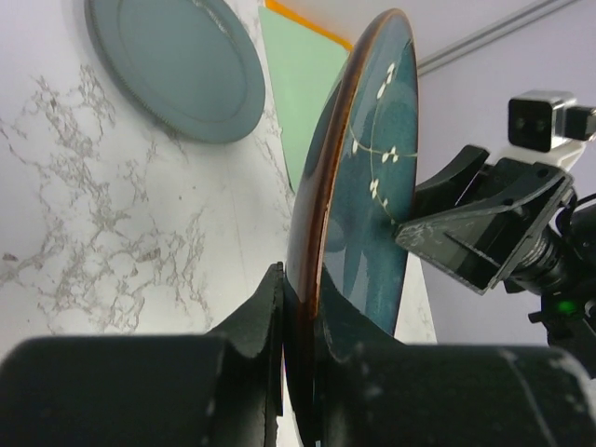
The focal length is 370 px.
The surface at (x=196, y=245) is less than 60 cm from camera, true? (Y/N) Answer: Y
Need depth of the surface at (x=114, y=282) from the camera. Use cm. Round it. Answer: 31
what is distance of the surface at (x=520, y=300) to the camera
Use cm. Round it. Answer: 76
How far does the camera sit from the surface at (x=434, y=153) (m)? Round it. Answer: 0.86
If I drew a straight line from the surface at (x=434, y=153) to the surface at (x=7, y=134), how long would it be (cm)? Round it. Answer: 80
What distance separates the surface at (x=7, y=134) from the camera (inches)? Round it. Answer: 11
